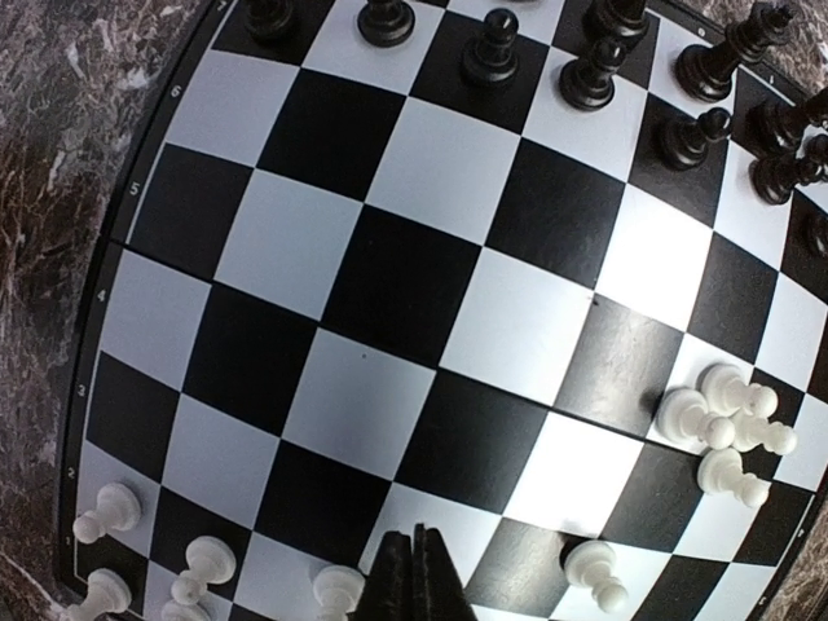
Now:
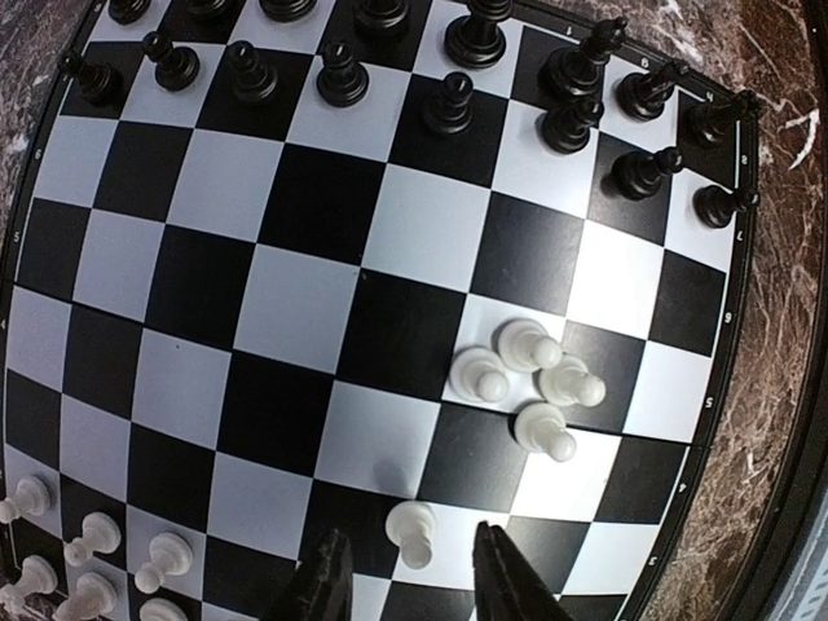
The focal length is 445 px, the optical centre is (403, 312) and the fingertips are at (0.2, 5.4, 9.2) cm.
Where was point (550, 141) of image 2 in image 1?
[761, 190]
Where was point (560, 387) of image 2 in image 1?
[752, 434]
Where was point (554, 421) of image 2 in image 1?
[738, 466]
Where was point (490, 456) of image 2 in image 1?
[672, 496]
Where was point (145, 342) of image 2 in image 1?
[318, 344]
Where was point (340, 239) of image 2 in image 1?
[576, 258]
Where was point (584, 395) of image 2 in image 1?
[781, 445]
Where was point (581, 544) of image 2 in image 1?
[716, 583]
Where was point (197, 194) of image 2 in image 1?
[409, 175]
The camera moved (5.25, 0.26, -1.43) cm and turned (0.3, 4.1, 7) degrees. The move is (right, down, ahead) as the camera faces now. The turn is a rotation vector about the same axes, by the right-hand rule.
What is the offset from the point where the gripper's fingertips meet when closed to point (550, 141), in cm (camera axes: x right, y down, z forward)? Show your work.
Match in image 1: (761, 190)
Lens distortion: too large to triangulate
Depth ≈ 12.5 cm
Right of the camera ≈ 4.5 cm
Down from the camera ≈ -5.3 cm
Offset = (right, down, depth) - fingertips = (4.5, -5.3, 12.5) - (0.2, 5.4, 9.2) = (4.3, -10.7, 3.3) cm
Is that point where the fingertips would close? no
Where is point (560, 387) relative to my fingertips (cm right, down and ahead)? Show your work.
Match in image 1: (752, 434)
Lens distortion: too large to triangulate
Depth ≈ 12.0 cm
Right of the camera ≈ 4.5 cm
Down from the camera ≈ 2.1 cm
Offset = (right, down, depth) - fingertips = (4.5, 2.1, 12.0) - (0.2, 5.4, 9.2) = (4.3, -3.3, 2.8) cm
Is that point where the fingertips would close? no
